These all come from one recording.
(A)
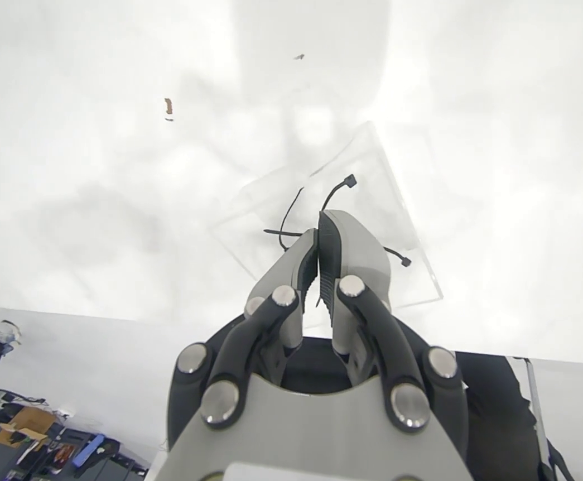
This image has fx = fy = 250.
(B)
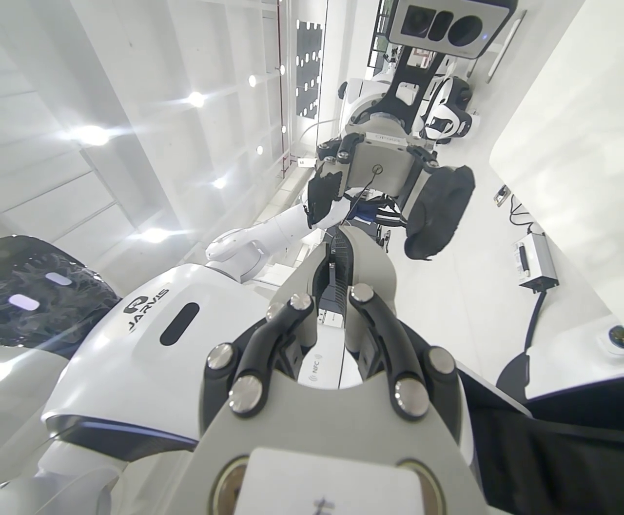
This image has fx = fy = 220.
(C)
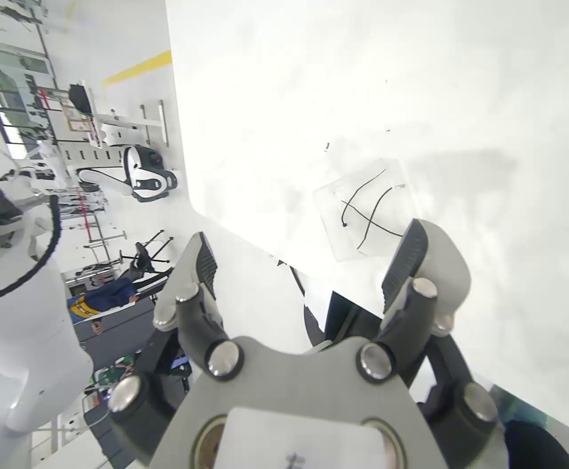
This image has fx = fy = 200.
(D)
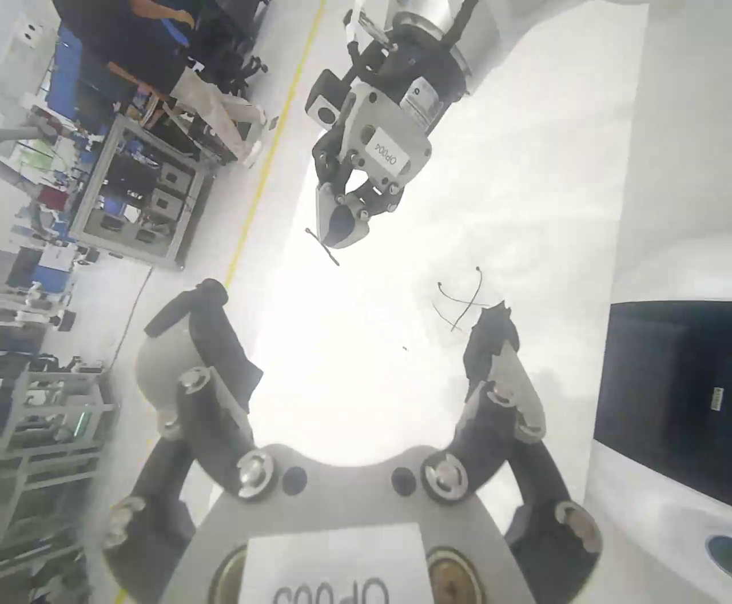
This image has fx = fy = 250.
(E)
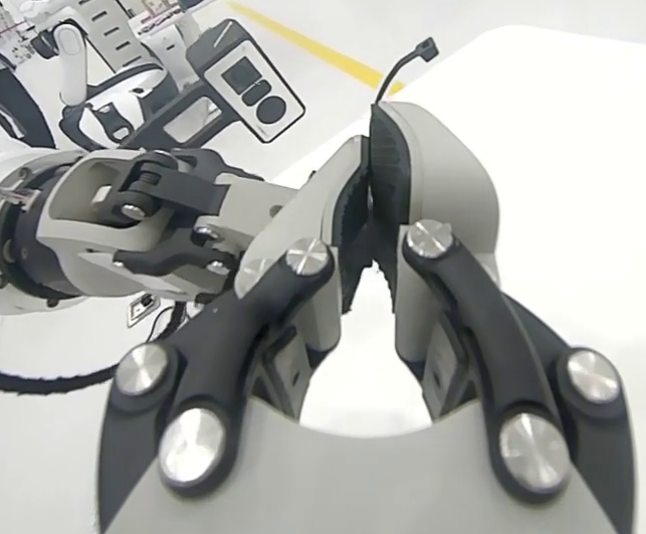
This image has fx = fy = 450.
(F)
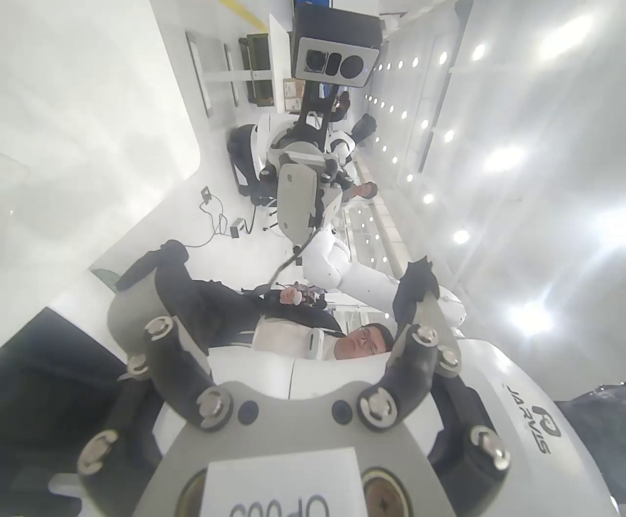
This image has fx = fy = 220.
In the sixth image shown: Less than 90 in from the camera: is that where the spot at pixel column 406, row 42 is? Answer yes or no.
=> no
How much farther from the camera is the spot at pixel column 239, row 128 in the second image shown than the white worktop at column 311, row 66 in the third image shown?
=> 211.5 in
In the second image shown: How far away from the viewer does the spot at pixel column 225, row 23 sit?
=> around 180.0 in
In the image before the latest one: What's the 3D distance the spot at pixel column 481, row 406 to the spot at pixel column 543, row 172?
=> around 16.5 in
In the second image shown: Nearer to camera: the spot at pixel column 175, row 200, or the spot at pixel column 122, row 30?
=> the spot at pixel column 122, row 30
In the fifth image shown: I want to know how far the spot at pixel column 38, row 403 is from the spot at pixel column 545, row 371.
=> around 75.1 in
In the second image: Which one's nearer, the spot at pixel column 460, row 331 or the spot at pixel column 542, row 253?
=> the spot at pixel column 542, row 253
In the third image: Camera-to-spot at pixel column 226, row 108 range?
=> around 14.9 in
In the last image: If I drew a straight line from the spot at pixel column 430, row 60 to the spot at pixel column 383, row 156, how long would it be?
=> around 88.0 in
